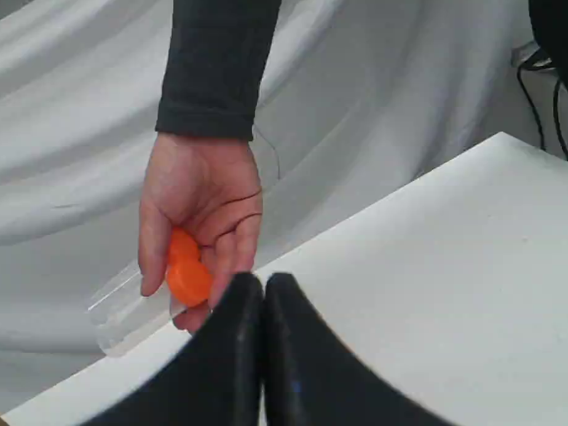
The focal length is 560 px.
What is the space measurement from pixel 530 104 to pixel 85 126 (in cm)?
103.4

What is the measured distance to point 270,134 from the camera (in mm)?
1183

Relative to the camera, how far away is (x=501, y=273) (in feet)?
1.585

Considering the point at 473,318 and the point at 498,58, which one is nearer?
the point at 473,318

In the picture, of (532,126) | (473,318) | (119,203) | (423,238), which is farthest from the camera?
(532,126)

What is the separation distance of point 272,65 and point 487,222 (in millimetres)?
664

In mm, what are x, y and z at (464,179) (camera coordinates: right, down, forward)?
(206, -39, 649)

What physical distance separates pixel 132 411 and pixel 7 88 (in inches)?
43.63

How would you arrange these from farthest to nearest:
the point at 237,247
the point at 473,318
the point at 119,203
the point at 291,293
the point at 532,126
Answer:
the point at 532,126
the point at 119,203
the point at 473,318
the point at 237,247
the point at 291,293

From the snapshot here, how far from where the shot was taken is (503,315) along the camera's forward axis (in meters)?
0.443

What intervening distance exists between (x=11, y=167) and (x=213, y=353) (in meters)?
1.115

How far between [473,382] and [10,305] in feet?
3.533

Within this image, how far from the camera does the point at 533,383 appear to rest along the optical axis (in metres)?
0.376

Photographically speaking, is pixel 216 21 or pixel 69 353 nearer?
pixel 216 21

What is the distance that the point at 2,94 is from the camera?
1026mm

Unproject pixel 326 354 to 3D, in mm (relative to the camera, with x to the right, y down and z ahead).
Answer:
(6, 20, 83)

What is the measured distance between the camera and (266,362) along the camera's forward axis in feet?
0.336

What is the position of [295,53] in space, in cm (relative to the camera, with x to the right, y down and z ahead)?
(2.4, -31.9, 110.7)

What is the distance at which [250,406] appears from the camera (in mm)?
76

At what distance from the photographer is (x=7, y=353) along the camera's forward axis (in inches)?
48.50

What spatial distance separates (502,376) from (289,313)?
34.5 cm

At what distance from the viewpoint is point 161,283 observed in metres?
0.355
